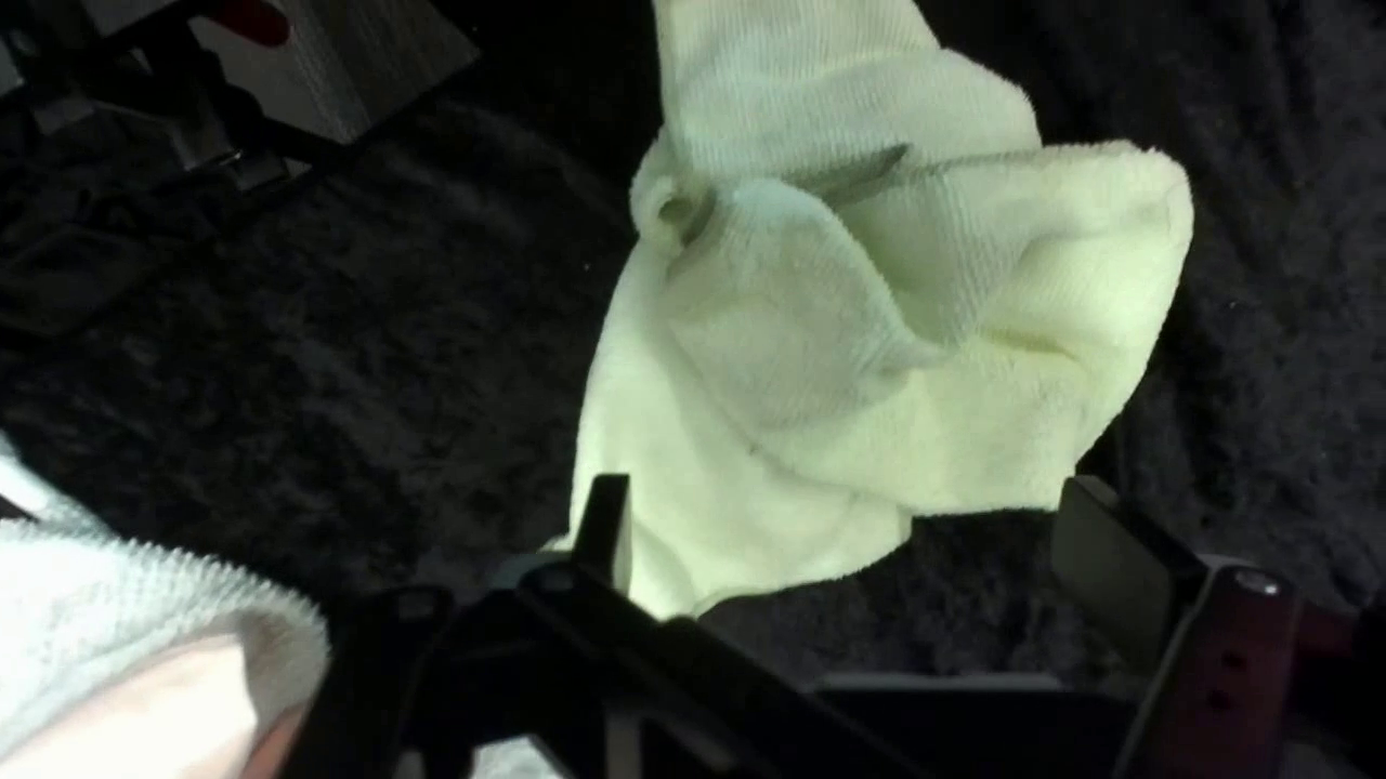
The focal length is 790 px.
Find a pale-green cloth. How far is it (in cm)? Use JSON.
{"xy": [802, 356], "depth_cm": 22.5}
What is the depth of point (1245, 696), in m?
0.085
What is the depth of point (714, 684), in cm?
8.7
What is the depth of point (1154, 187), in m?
0.227
